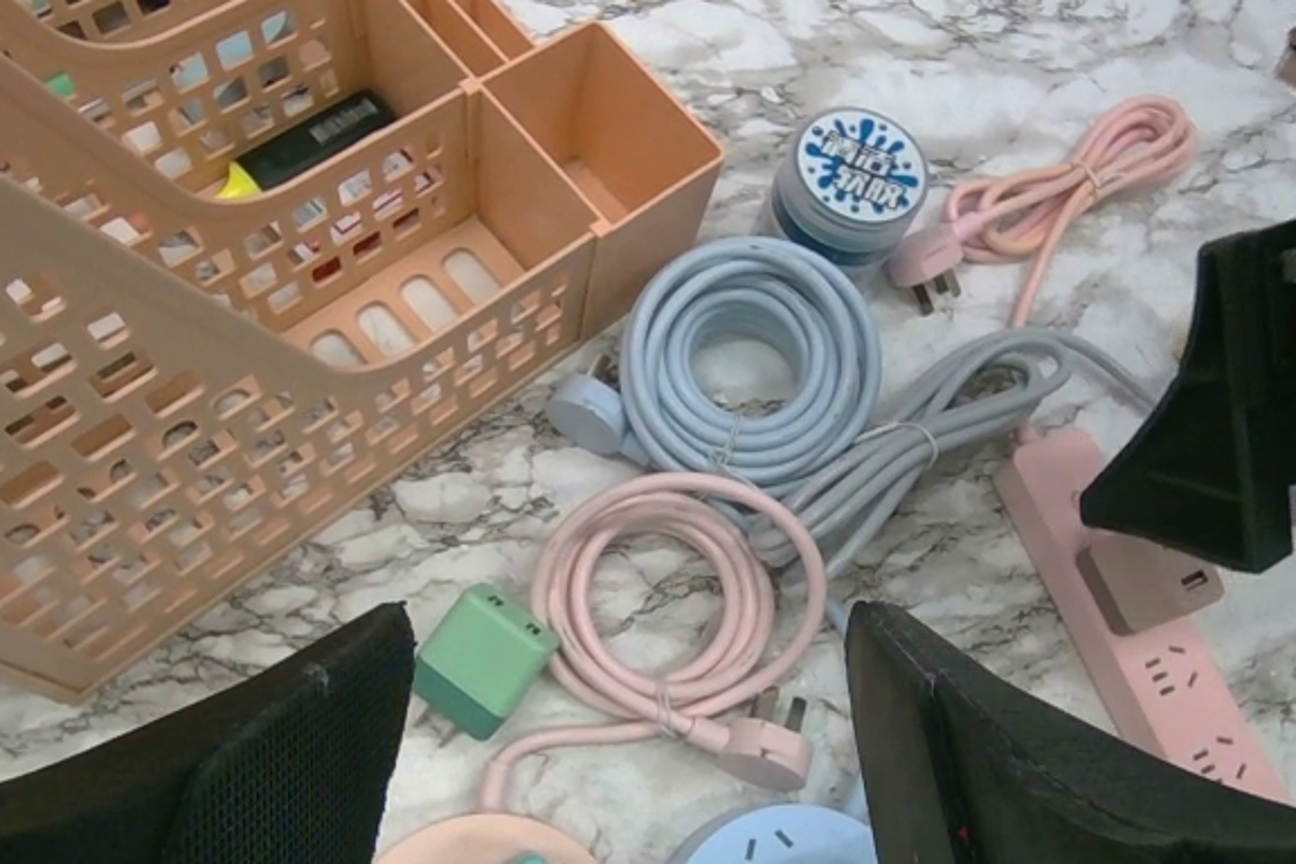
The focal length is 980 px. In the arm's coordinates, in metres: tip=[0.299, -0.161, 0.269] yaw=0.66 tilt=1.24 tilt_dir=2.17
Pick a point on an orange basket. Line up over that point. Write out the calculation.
Orange basket: at (628, 165)
Where the gripper would land: (540, 774)
Gap right in the image ~ 0.026 m
Gap up in the image ~ 0.267 m
Image right, in the arm's axes = (cos(yaw), sin(yaw)) = (cos(0.66), sin(0.66)) = (0.790, 0.613)
Image up, in the arm's axes = (-sin(yaw), cos(yaw)) = (-0.613, 0.790)
Move = gap right * image right + gap up * image up = 0.026 * (0.790, 0.613) + 0.267 * (-0.613, 0.790) = (-0.143, 0.227) m
Target = tip + move = (0.299, -0.161) + (-0.143, 0.227) = (0.156, 0.066) m
Distance to move = sqrt((-0.143)**2 + 0.227**2) = 0.268 m
Lined up already (within 0.02 m)? 0.268 >= 0.02, so no
